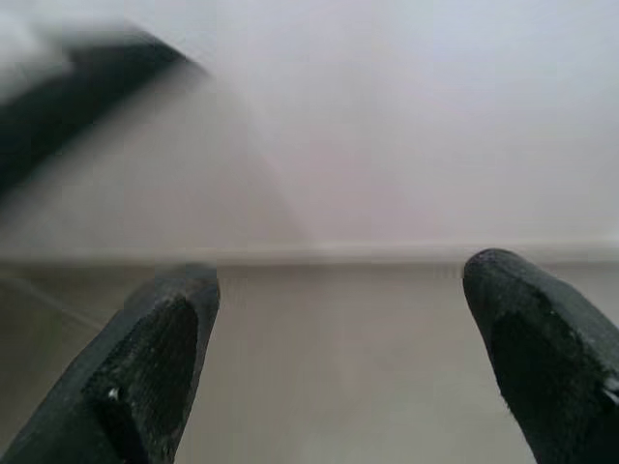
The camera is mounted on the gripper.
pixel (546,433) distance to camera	6.9 cm
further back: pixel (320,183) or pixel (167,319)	pixel (320,183)
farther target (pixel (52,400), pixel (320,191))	pixel (320,191)
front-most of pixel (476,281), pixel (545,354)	pixel (545,354)
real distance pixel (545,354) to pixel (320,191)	83.3 cm
